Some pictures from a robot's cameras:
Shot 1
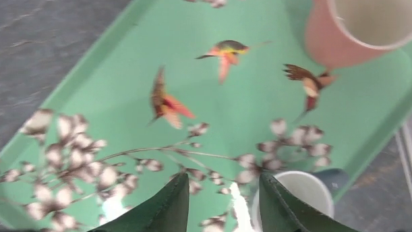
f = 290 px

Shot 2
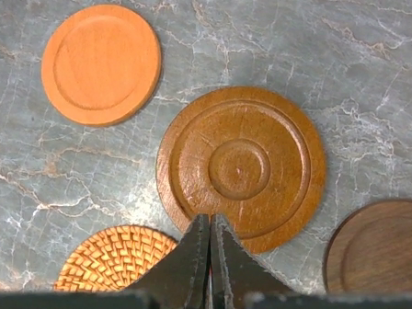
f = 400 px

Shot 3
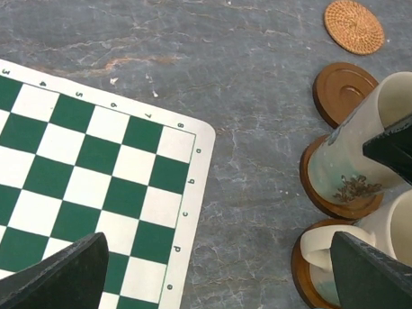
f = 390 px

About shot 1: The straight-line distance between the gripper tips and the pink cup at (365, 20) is 24.7 cm.
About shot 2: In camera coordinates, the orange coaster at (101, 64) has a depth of 28.4 cm.
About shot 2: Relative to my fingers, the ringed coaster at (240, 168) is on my right.
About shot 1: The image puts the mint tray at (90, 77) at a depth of 32.1 cm.
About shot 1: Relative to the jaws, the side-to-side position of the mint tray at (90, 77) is 15.0 cm left.
